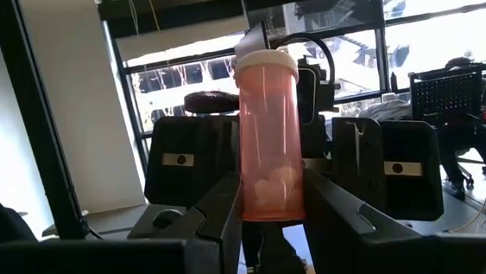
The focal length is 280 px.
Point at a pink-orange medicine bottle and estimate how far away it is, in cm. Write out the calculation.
Pixel: (267, 69)
Edges: (265, 50), (273, 220)
Size in the image = √((273 − 265)² + (220 − 50)²) = 170 px
Real size ≈ 6.3 cm
Distance from the camera = focal length × real size / size in the image = 280 × 6.3 / 170 = 10.4 cm
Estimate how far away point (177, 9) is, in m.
3.447
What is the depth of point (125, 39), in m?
3.493
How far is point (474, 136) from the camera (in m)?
2.196
